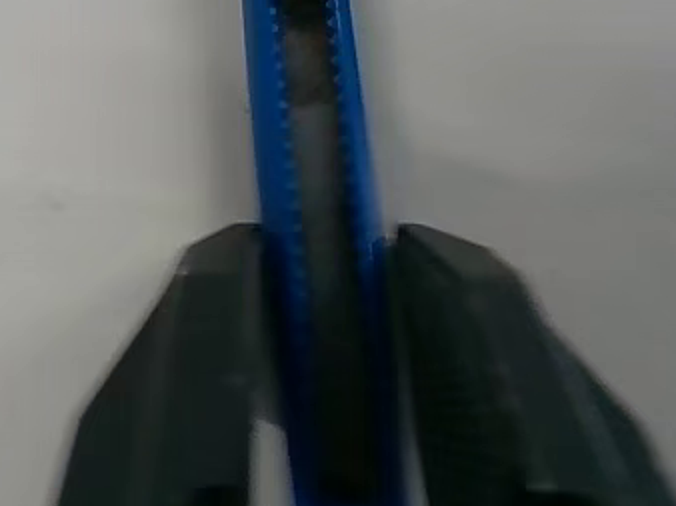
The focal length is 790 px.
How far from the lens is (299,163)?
98mm

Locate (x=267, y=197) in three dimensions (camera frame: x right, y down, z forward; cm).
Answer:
(-0.9, -0.7, 9.9)

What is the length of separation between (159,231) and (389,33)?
0.04 m

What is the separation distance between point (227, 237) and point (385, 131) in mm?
25

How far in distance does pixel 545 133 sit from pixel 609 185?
0.01 meters

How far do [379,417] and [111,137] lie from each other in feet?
0.17

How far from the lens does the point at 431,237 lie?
0.09 metres

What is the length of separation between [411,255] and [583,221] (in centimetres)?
2.4

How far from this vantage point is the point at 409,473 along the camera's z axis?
3.60 inches

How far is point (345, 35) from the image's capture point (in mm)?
103

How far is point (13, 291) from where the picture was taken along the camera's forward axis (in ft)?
0.34

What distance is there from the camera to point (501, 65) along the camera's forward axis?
0.11m

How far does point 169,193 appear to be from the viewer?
103 millimetres

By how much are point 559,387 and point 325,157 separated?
0.139ft

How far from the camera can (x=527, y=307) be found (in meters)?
0.08

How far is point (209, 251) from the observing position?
0.09 m

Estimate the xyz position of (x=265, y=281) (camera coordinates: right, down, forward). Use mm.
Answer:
(-9, 3, 95)

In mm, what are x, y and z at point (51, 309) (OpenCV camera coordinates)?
(-37, 7, 100)
